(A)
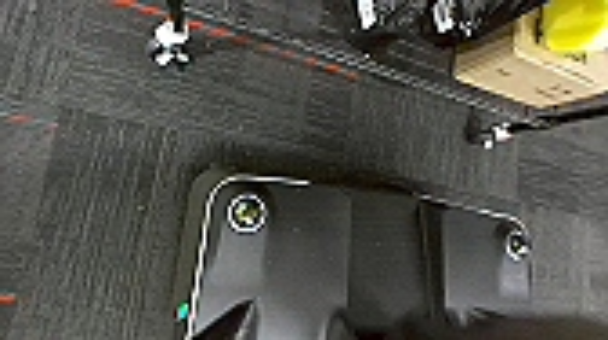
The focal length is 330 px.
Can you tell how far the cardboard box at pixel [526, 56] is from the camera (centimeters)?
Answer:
58.0 centimeters
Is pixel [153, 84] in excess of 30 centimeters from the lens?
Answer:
yes
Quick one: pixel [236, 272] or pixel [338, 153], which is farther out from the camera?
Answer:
pixel [338, 153]
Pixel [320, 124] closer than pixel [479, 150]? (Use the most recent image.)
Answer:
yes
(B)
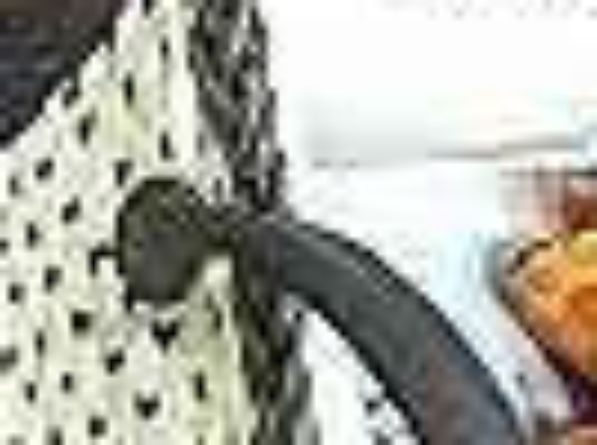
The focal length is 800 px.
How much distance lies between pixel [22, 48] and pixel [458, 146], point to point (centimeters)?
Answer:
65.0 centimeters
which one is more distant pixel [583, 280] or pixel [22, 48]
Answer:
pixel [22, 48]
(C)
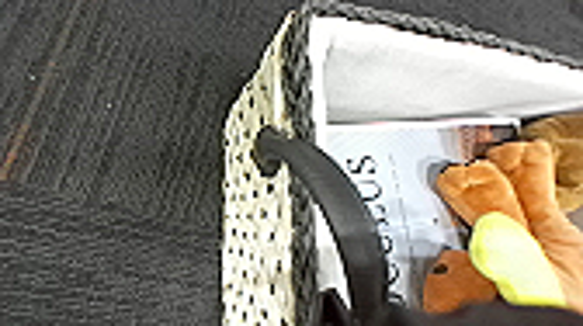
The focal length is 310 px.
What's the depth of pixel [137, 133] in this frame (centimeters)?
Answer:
28.1 centimeters
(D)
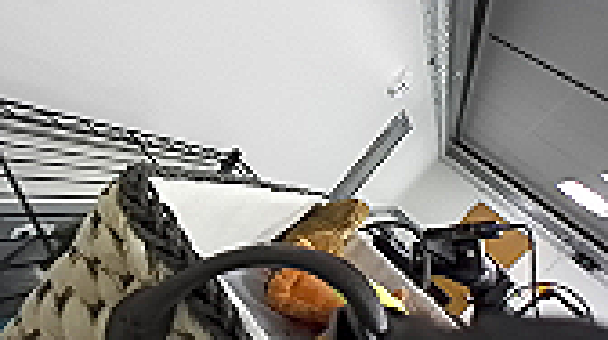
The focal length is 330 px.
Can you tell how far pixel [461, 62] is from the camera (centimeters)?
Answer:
183.7 centimeters
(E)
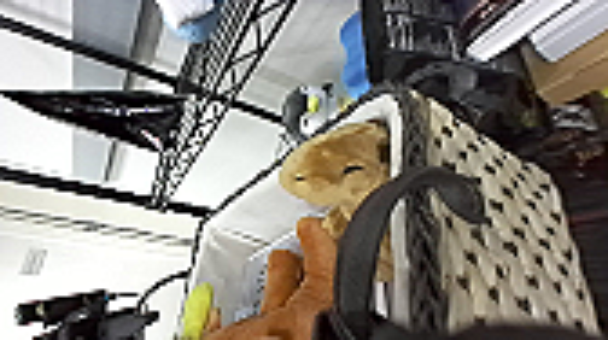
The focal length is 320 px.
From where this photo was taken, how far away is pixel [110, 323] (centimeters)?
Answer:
43.4 centimeters
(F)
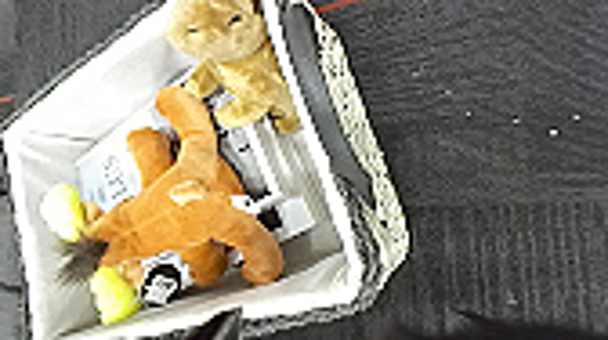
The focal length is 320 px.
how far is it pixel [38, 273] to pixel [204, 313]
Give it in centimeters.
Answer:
23.8 centimeters
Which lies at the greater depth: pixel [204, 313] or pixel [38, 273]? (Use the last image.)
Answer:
pixel [38, 273]
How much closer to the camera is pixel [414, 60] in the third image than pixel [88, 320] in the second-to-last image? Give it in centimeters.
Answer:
23.4 centimeters
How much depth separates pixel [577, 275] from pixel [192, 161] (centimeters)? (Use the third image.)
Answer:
8.0 centimeters
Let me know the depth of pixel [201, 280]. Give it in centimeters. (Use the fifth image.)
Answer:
42.2 centimeters
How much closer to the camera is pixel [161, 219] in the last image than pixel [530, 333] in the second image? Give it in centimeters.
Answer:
7.5 centimeters
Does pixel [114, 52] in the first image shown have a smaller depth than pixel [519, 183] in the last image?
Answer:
no
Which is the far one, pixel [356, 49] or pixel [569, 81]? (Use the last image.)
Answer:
pixel [356, 49]
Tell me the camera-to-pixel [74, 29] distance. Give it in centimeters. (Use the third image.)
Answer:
27.5 centimeters
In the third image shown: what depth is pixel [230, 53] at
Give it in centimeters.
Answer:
32.7 centimeters
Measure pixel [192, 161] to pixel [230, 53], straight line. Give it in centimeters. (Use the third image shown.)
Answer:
12.2 centimeters
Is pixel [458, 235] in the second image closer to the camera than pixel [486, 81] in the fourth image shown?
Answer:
yes
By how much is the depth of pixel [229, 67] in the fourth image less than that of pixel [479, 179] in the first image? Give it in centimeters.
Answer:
25.1 centimeters
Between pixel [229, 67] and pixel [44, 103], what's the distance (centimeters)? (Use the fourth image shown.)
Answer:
36.0 centimeters
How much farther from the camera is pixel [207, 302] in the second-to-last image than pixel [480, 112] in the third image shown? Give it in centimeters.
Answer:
11.5 centimeters
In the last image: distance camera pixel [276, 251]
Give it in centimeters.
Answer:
31.7 centimeters
